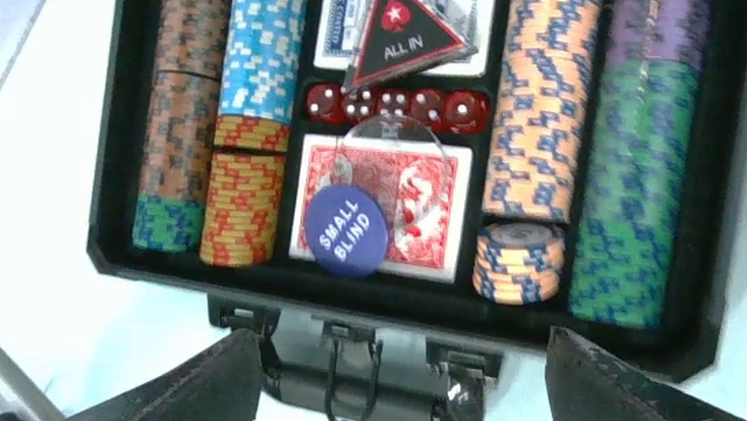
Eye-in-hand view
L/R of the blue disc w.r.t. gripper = left
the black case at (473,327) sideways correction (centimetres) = 3 to the right
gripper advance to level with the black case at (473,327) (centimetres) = 7
